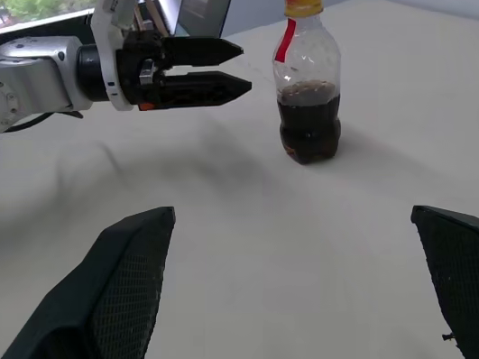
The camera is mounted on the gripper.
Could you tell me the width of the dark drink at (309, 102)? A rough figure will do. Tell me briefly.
roughly 5 cm

